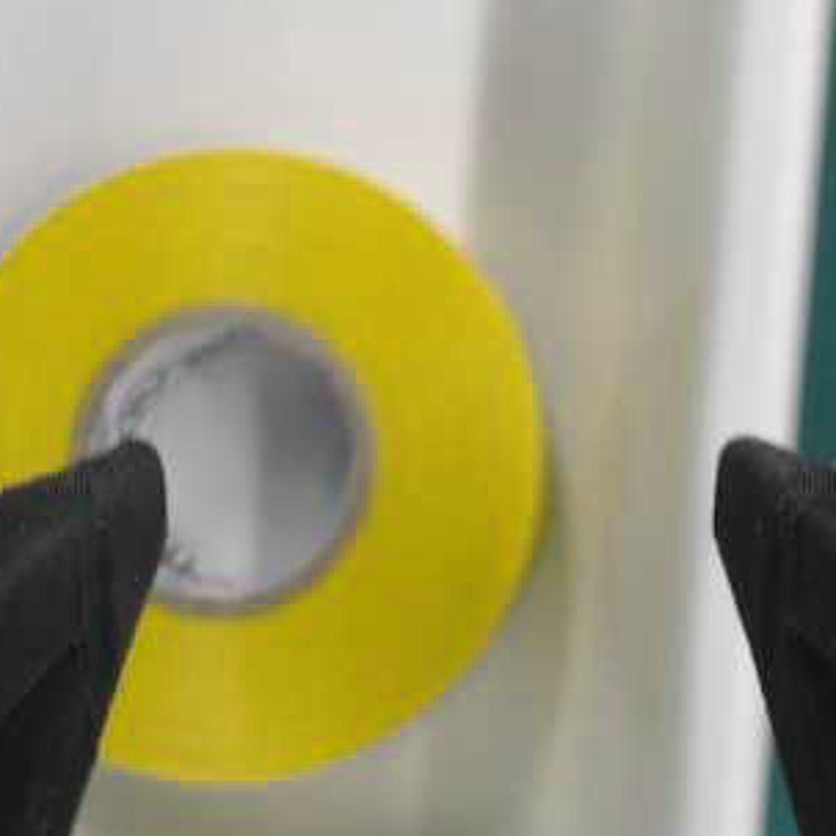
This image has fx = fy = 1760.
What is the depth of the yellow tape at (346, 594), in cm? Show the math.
Actual size ~ 7.5 cm
Opposite edges: (71, 199), (427, 708)
Size in pixels = sqrt((427 - 71)**2 + (708 - 199)**2) = 621 px
Depth = focal length * actual size / size in pixels = 1760 * 7.5 / 621 = 21.3 cm
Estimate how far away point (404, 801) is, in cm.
21.8
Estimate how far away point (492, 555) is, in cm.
20.0
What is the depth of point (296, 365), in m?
0.22
